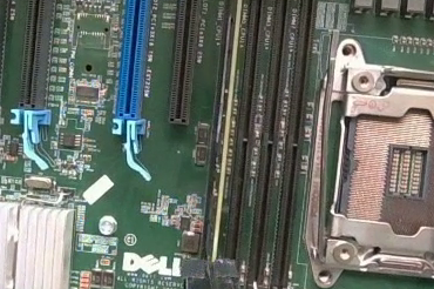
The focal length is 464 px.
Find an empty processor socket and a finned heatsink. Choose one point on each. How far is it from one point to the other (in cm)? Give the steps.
Empty processor socket: at (408, 169), depth ≈ 18.8 cm
Finned heatsink: at (15, 253), depth ≈ 19.0 cm
Offset across the image ≈ 16.5 cm
Depth offset = 19.0 - 18.8 = 0.2 cm
Total distance = sqrt(offset across the image^2 + depth offset^2) = sqrt(16.5^2 + 0.2^2) = 16.5 cm
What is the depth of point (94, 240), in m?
0.197
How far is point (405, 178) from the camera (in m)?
0.188
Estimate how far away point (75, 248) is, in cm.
19.7
